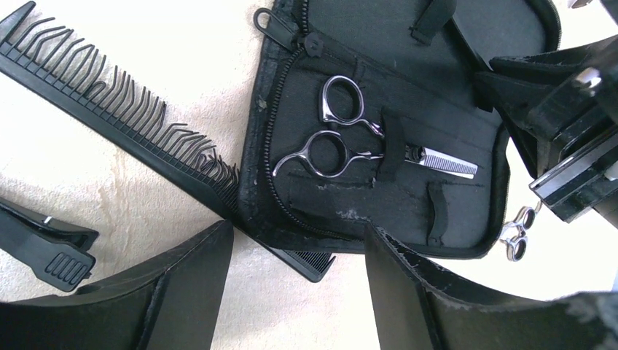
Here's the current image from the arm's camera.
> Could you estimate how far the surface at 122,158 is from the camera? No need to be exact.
about 123 mm
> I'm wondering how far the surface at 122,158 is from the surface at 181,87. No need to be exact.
about 37 mm
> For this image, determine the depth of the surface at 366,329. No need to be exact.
about 216 mm
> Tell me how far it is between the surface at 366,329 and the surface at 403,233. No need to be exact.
about 73 mm
